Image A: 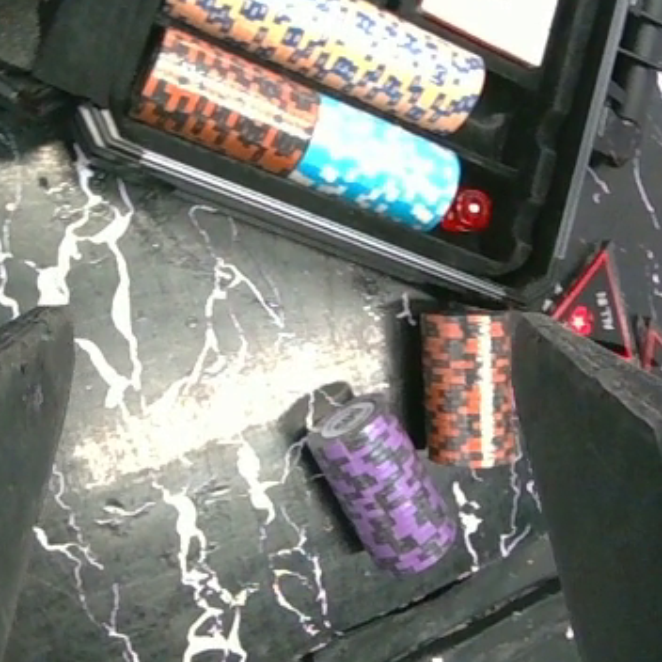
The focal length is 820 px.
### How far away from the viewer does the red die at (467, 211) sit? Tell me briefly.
The depth is 14.5 inches.

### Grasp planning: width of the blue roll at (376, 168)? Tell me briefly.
I'd say 1.4 inches.

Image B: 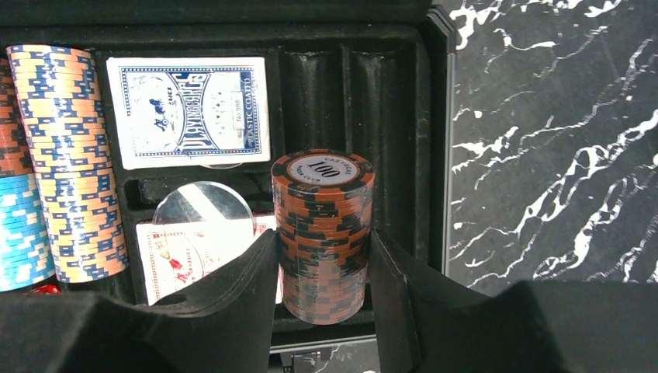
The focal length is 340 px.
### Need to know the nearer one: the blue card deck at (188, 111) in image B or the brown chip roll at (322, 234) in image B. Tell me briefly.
It's the brown chip roll.

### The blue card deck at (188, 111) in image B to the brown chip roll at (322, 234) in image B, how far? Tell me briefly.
roughly 5.3 inches

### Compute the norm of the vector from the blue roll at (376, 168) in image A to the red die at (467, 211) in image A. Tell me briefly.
They're about 2.4 inches apart.

